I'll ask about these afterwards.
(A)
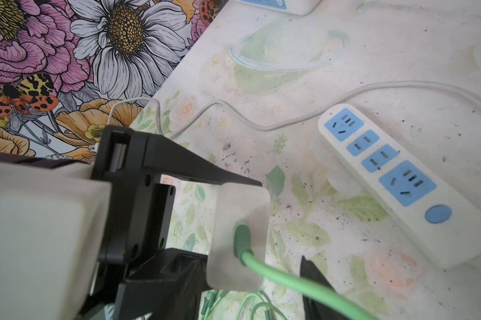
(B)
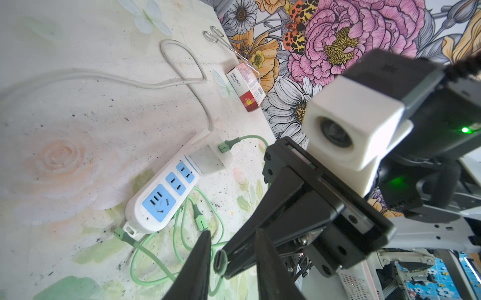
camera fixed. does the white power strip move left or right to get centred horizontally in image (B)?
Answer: right
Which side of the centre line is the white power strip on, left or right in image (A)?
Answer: right
